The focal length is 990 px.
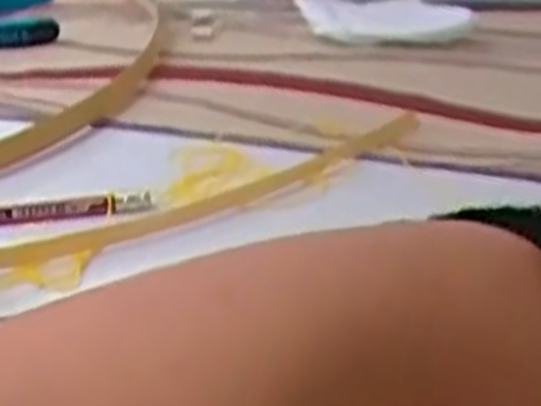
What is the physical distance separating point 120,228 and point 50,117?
0.139 metres

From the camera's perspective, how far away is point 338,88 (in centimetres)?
49.4

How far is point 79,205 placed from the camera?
39.8cm

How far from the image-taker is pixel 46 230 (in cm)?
38.6

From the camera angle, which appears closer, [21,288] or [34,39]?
[21,288]

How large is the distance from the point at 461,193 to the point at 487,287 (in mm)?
258

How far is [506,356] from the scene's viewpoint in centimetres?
17.9

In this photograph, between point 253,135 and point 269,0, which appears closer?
point 253,135

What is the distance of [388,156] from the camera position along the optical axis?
17.27 inches

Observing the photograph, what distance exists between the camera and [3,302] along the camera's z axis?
0.354 m

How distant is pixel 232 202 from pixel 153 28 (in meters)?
0.210

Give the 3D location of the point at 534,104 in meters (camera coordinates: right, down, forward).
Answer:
(0.120, -0.045, 0.458)

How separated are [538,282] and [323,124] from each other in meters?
0.276

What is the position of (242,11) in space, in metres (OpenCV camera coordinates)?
(-0.018, -0.122, 0.632)

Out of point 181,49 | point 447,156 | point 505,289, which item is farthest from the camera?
point 181,49

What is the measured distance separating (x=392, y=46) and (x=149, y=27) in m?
0.150

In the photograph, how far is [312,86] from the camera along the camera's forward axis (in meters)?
0.498

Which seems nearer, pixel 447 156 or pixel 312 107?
pixel 447 156

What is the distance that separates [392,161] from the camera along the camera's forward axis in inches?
17.33

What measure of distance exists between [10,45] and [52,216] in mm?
229

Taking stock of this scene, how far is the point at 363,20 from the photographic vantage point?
529 mm

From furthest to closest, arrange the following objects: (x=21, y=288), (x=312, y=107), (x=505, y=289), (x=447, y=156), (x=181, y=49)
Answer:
(x=181, y=49)
(x=312, y=107)
(x=447, y=156)
(x=21, y=288)
(x=505, y=289)

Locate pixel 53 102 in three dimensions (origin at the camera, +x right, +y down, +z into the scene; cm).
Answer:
(-11.2, -5.2, 50.3)
